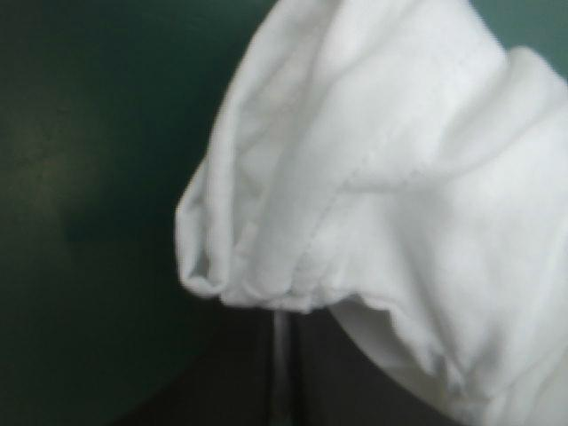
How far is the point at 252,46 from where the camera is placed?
0.090 m

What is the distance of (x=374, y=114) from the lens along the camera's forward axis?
0.297 feet

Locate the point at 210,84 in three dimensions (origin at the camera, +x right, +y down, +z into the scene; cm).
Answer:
(-1.5, -2.2, 9.3)

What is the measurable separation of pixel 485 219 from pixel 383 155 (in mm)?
27

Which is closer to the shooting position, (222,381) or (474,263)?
(222,381)

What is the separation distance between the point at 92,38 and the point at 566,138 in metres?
0.101

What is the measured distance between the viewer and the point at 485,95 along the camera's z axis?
3.71 inches

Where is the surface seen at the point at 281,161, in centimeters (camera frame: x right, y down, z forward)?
(0.0, -0.7, 9.6)

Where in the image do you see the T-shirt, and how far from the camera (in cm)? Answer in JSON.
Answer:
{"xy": [373, 177], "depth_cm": 9.3}

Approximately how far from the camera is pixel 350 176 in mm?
92

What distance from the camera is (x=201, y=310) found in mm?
113

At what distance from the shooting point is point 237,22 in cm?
8.9

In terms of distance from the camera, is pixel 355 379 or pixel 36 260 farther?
pixel 36 260

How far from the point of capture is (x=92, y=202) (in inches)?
3.96

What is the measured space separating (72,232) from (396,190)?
2.93 inches

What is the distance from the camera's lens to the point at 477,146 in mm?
93

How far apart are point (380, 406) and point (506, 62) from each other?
0.245 feet
